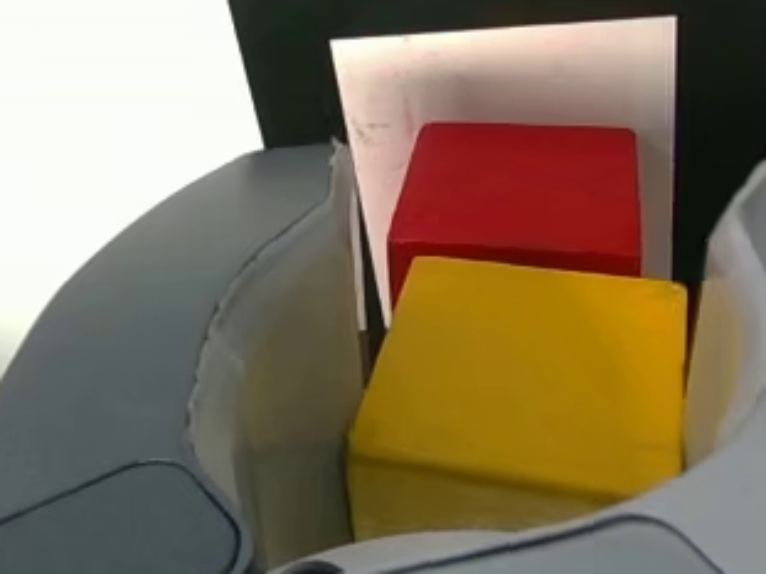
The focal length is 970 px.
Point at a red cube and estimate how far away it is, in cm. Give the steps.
Location: (491, 193)
Endpoints: (395, 214), (638, 198)
Size in the image = sqrt((638 - 395)^2 + (214 - 198)^2) = 244 px
Real size ≈ 4.0 cm
Depth = focal length * real size / size in the image = 970 * 4.0 / 244 = 15.9 cm
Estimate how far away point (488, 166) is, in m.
0.169
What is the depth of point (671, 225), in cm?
18.5
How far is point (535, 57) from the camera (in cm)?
17.2
